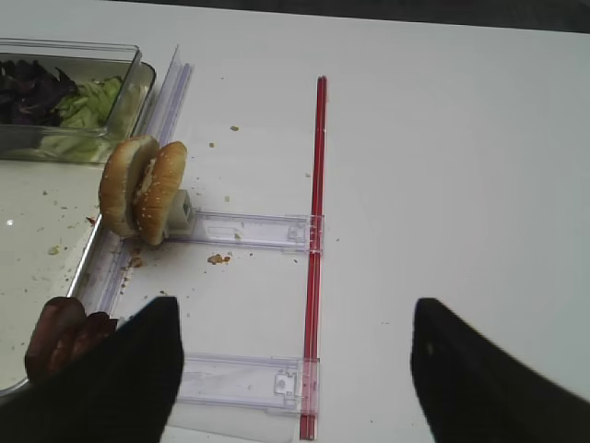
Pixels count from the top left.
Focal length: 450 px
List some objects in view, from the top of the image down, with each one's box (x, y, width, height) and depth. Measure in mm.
1. clear plastic container: [0, 39, 156, 124], 496 mm
2. purple lettuce: [0, 60, 77, 66], 479 mm
3. metal tray: [0, 63, 156, 334], 413 mm
4. red strip: [300, 77, 27, 363], 315 mm
5. brown sausage: [25, 297, 61, 87], 288 mm
6. brown sausage: [71, 312, 39, 49], 292 mm
7. brown sausage: [47, 326, 32, 51], 278 mm
8. clear plastic rail: [177, 353, 142, 61], 329 mm

